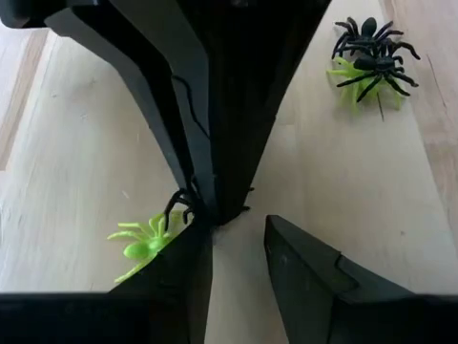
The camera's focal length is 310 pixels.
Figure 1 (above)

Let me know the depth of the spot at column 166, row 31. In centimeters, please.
6.8
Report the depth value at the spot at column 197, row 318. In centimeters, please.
6.6
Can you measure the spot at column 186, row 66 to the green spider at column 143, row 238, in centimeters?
6.7
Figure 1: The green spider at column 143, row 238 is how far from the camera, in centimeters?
11.4
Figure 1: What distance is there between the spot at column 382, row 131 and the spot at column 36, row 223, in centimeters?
14.3
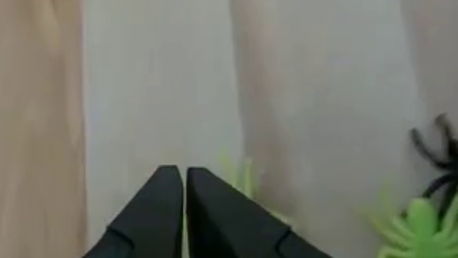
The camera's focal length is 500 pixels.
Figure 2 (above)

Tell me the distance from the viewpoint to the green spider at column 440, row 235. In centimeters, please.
12.5
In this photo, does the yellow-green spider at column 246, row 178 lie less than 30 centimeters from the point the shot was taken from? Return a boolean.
true
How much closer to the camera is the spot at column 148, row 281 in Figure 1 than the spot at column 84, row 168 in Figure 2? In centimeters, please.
7.1
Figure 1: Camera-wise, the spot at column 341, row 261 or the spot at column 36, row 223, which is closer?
spot at column 341, row 261
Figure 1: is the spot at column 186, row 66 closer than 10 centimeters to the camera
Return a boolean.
true
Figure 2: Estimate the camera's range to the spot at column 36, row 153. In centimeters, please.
13.2
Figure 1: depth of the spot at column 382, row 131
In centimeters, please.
12.2
